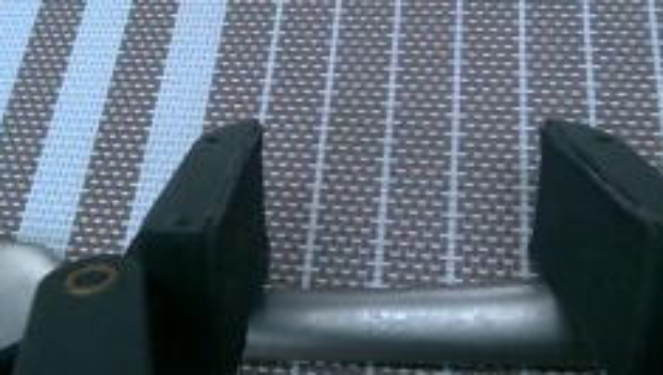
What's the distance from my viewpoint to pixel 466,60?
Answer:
Roughly 12.1 cm.
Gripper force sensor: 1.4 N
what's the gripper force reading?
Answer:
1.4 N
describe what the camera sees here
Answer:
Two dark gripper fingers reach in over a woven mat with brown areas and pale blue stripes. A smooth, shiny grey metal bar or handle lies across the mat near the bottom of the view, between the fingers. Part of another rounded, silvery shape shows at the left edge.
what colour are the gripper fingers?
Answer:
Black, or very dark green
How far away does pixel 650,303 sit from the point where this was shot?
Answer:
Roughly 6.7 cm.
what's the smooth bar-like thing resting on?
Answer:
It is resting on a striped woven mat.
